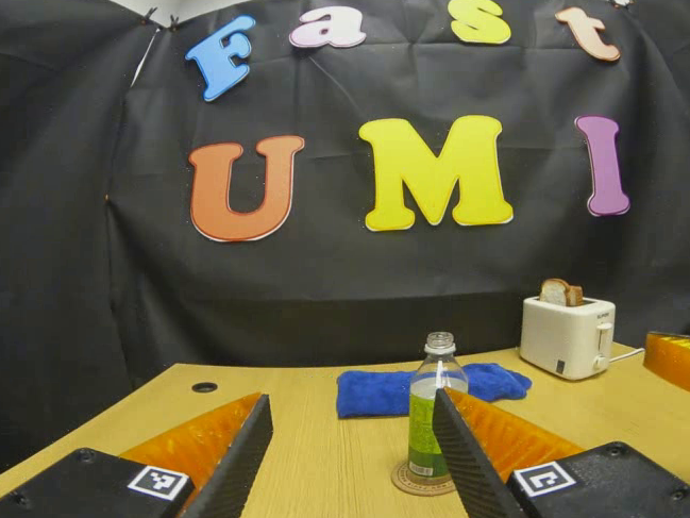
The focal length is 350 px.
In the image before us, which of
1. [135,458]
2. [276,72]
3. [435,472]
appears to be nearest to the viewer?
[135,458]

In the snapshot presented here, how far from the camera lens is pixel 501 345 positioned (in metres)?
0.69

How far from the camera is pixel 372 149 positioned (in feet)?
2.23

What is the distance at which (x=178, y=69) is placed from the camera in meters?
0.73

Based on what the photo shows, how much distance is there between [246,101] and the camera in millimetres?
723

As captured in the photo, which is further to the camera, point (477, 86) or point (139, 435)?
point (477, 86)

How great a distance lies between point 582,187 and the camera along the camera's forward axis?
0.64 m

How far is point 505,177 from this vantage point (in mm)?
658

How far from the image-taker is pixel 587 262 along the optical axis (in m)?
0.66

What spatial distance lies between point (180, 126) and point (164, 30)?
1.635 ft

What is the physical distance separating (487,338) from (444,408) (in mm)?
637

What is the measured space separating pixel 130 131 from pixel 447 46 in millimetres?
861

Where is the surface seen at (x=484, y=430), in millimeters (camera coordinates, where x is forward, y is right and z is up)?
(105, 53, -74)

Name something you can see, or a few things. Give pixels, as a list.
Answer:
- wooden table [339, 517]

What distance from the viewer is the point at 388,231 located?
68.3cm

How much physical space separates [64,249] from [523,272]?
1.02 m

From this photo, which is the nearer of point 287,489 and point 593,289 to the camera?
point 287,489

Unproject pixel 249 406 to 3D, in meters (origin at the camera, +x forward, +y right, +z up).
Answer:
(0.133, -0.043, -0.075)
